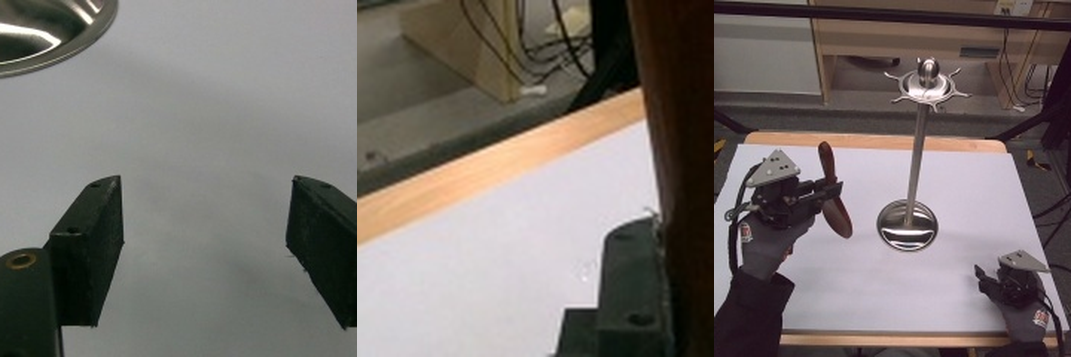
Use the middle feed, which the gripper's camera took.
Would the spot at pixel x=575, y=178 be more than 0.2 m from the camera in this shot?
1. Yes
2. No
1
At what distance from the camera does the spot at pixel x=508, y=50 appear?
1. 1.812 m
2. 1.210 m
1
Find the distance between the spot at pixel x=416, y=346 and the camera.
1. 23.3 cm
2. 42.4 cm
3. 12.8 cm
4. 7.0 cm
2
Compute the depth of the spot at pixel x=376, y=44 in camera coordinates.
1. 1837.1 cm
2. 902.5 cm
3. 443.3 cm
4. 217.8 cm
4
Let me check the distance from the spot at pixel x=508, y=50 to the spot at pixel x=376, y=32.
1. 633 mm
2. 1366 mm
1
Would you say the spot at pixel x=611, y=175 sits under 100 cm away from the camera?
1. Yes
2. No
1
